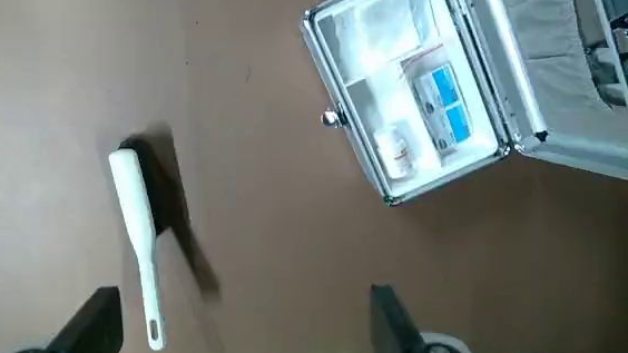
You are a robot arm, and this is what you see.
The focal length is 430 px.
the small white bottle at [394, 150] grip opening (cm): 3
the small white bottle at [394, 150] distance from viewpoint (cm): 51
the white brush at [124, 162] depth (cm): 58
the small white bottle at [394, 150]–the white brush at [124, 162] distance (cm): 35
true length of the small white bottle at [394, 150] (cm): 6
